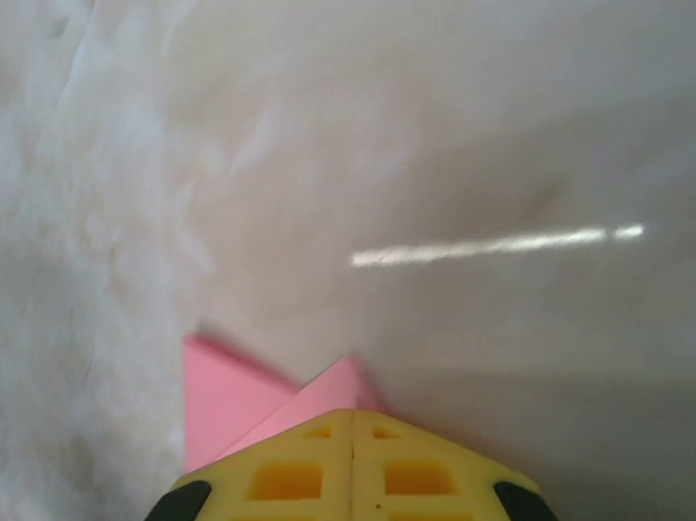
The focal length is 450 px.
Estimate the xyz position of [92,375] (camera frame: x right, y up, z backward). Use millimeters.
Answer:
(-98, -44, -172)

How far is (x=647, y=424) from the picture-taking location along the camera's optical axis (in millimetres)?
62

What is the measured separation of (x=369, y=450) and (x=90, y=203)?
13.0 cm

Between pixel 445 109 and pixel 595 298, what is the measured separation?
3.7cm

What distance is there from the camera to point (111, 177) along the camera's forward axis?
0.141 m

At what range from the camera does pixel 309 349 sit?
10.0 cm

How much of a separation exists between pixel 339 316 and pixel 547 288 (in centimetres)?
4.2

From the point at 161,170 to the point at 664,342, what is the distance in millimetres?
120

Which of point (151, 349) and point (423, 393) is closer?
point (423, 393)

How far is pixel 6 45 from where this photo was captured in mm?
174

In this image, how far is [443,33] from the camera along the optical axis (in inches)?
2.83

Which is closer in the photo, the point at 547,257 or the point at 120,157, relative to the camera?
the point at 547,257

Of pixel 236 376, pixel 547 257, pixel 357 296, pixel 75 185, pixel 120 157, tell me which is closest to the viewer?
pixel 547 257

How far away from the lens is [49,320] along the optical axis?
0.622 feet

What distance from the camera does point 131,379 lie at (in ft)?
0.503

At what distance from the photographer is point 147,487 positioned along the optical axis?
6.24 inches

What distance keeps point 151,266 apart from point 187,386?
1.45 inches

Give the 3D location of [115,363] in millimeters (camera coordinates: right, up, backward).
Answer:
(-82, -36, -159)

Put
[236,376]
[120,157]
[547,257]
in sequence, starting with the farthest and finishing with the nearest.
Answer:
[120,157] → [236,376] → [547,257]

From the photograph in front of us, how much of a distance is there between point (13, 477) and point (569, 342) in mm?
320

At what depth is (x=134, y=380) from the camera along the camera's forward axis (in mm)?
152

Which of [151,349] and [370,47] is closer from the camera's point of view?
[370,47]

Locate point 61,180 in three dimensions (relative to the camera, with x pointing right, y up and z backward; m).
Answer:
(-0.104, 0.029, -0.163)
